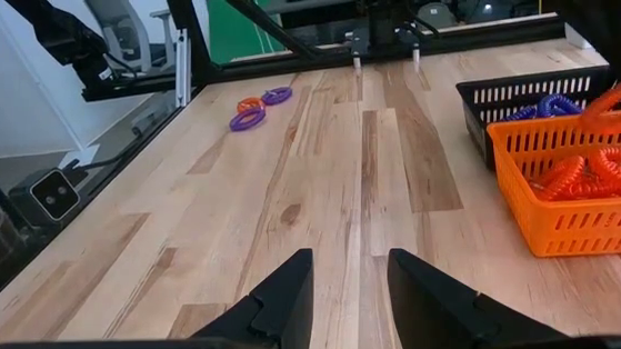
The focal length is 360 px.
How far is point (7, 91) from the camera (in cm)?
172.3
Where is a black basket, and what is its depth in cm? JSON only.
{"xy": [494, 98], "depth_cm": 38.2}
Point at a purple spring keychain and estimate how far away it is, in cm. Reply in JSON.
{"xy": [277, 95], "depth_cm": 58.0}
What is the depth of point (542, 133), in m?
0.292
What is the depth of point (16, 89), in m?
1.720
